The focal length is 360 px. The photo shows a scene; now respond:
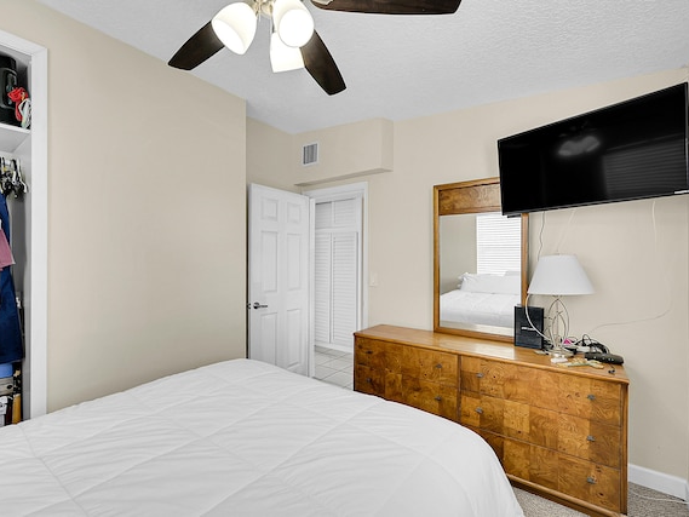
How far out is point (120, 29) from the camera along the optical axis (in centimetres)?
208

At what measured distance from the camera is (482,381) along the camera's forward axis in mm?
2294

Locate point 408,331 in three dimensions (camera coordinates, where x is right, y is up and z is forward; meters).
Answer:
(0.56, -0.62, 3.06)

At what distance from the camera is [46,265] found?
6.25 ft

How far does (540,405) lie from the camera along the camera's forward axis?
2.08m

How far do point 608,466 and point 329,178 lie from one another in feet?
9.86

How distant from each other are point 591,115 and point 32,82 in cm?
308

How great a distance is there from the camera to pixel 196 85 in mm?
2610

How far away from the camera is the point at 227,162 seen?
9.26ft

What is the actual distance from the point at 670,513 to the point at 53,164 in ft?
12.8

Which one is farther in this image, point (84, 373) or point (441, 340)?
point (441, 340)

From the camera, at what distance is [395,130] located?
3.31 m

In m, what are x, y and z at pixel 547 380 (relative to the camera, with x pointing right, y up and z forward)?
(1.20, -0.72, 2.06)

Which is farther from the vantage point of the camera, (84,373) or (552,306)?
(552,306)

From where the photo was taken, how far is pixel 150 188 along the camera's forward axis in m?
2.36

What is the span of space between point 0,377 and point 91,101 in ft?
5.22

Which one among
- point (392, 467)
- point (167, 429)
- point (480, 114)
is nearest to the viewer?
point (392, 467)

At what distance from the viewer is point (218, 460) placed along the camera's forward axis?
116cm

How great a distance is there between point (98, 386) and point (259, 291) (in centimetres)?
145

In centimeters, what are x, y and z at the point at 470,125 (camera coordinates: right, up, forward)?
(104, 109, 289)

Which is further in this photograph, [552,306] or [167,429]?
[552,306]

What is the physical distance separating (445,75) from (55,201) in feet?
8.08

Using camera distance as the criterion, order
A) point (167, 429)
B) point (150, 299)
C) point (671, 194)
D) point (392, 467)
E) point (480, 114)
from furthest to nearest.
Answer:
point (480, 114)
point (150, 299)
point (671, 194)
point (167, 429)
point (392, 467)
